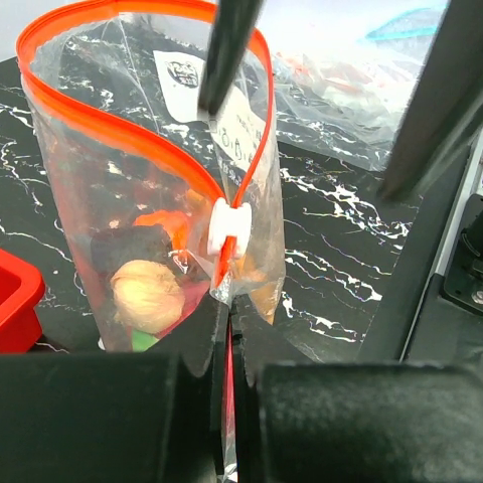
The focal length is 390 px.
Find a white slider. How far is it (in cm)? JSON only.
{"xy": [230, 227], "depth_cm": 10.6}
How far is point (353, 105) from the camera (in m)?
0.65
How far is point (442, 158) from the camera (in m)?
0.08
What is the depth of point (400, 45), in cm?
64.3
